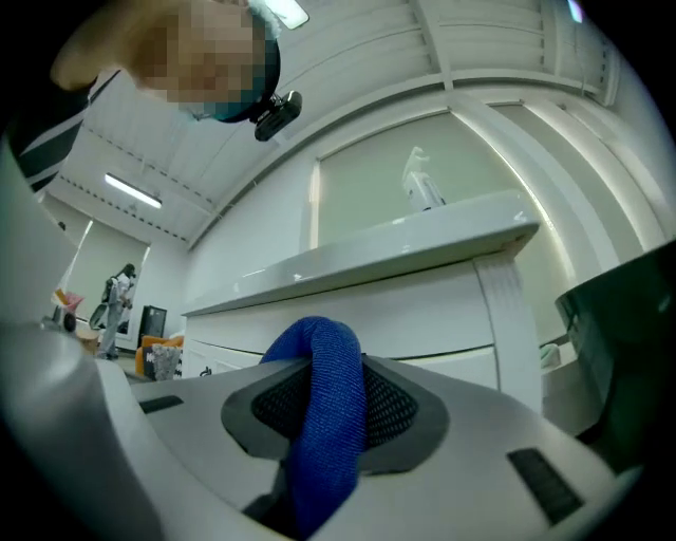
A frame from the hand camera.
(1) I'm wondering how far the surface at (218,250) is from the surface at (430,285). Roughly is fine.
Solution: Estimated: 258 cm.
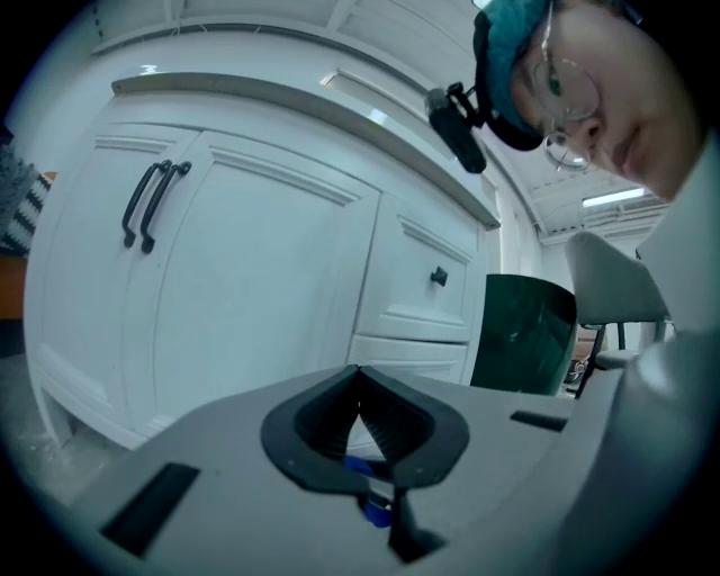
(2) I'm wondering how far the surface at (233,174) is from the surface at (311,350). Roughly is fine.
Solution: Estimated: 25 cm.
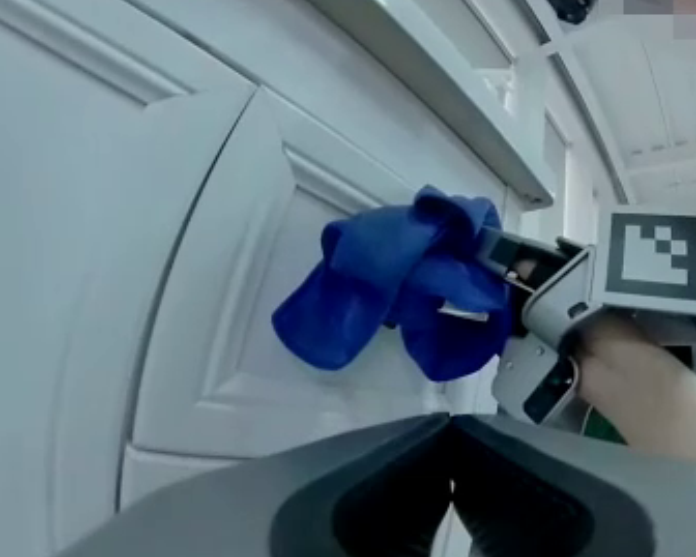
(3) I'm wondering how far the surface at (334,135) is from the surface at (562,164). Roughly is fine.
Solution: Estimated: 278 cm.
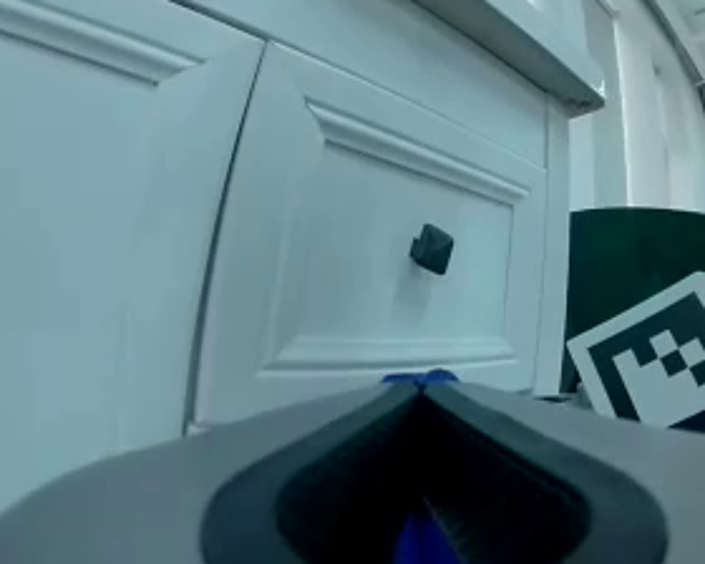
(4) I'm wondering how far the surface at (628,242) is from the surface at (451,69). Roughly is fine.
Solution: Estimated: 48 cm.
